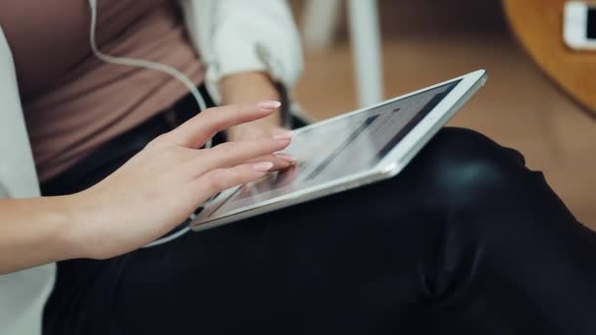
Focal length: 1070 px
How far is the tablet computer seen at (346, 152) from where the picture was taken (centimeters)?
About 79.1 cm.
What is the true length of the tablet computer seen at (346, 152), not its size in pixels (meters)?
0.240 m, roughly.
